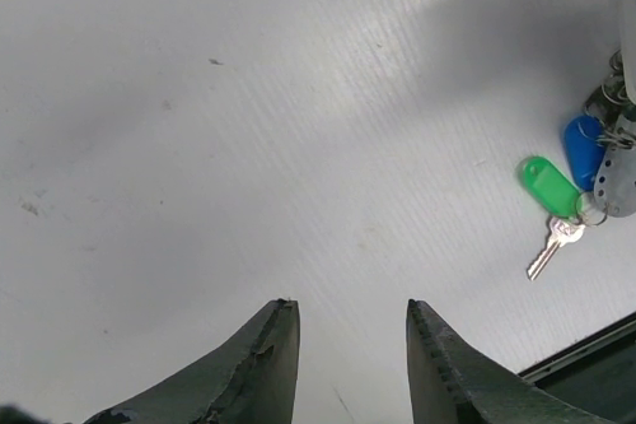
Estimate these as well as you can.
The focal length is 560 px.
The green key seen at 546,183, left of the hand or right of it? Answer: right
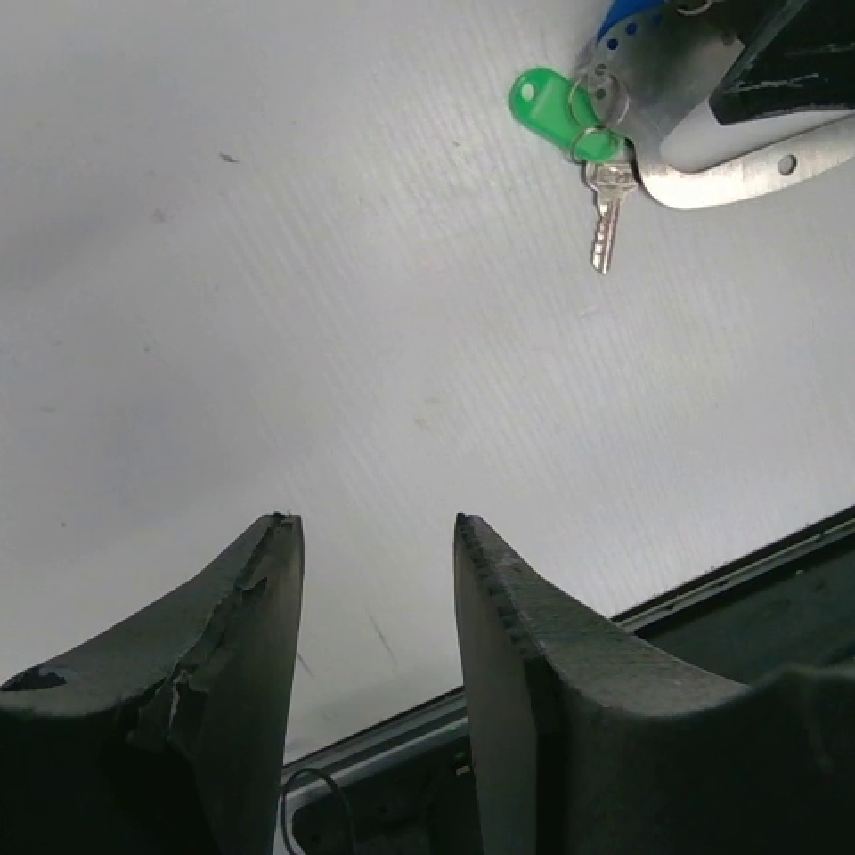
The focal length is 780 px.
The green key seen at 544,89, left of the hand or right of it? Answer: right
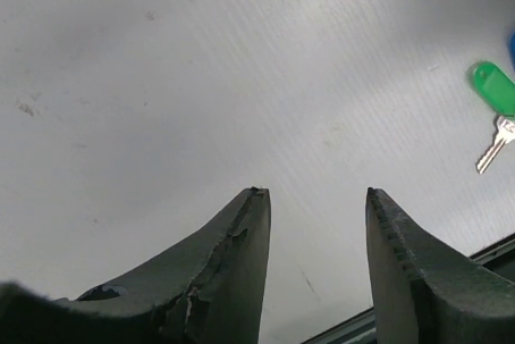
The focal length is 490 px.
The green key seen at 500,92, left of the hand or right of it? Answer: right
